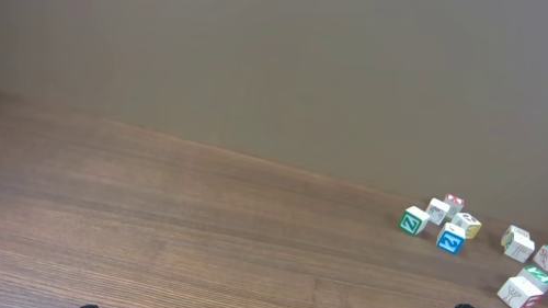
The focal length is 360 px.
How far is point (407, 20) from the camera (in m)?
0.519
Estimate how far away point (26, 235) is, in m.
0.333
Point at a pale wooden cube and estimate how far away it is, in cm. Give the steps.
Location: (521, 295)
Edges: (509, 305), (529, 282)
Apparent size = sqrt((529 - 509)**2 + (305 - 282)**2) = 30 px
Actual size ~ 3.8 cm
Distance = focal length * actual size / apparent size = 360 * 3.8 / 30 = 45.6 cm
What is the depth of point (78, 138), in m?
0.521
